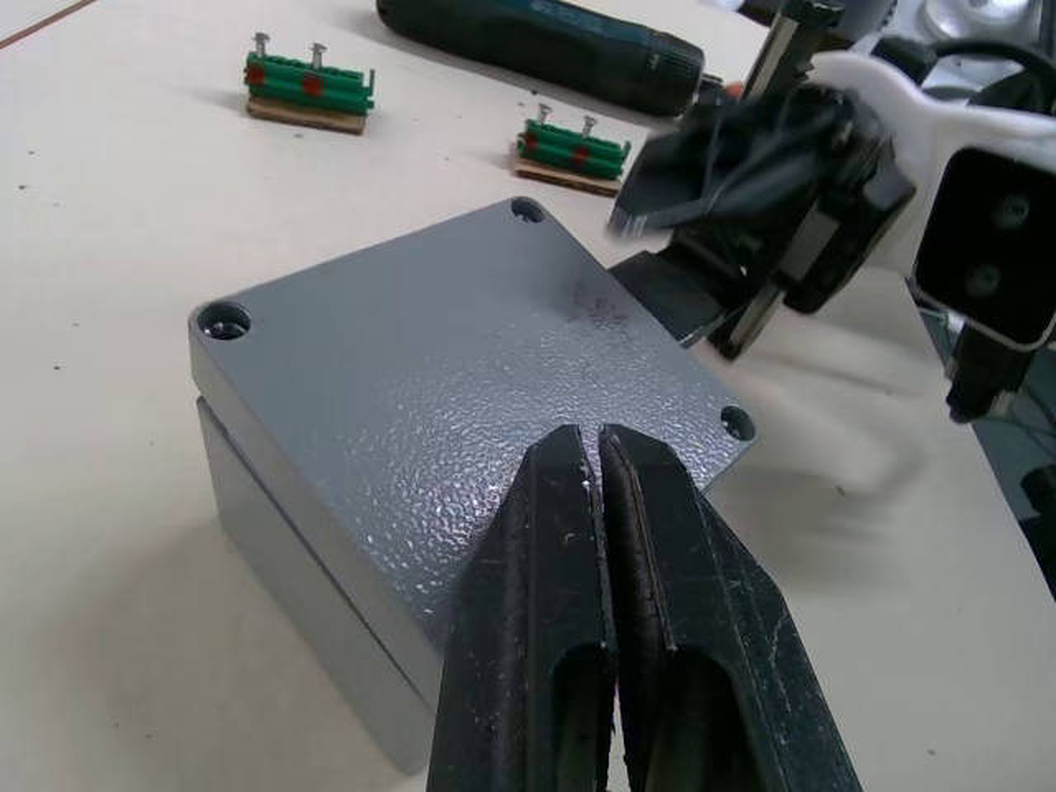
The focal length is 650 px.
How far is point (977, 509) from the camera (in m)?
0.221
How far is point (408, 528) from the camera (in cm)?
9.0
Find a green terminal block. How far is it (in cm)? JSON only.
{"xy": [276, 78], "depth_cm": 24.2}
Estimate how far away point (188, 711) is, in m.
0.116
